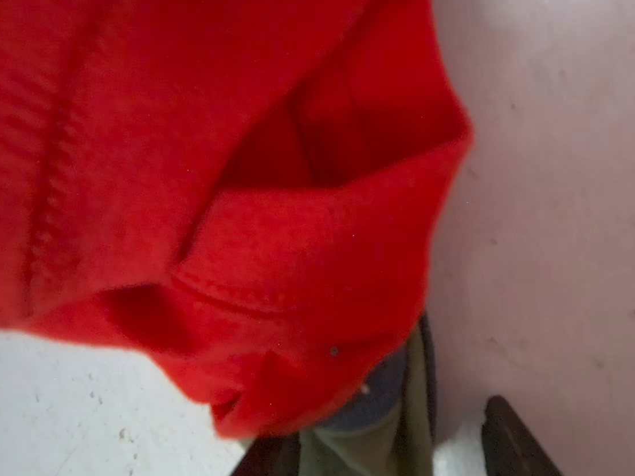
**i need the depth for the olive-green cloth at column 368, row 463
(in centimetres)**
Around 9.0 cm

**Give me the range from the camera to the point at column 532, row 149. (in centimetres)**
Around 8.2 cm

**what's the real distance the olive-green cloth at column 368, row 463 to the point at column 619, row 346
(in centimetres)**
Around 6.1 cm

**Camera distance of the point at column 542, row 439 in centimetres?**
Around 8.9 cm

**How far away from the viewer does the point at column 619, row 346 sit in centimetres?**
Around 7.8 cm

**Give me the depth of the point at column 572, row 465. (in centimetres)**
Around 8.6 cm

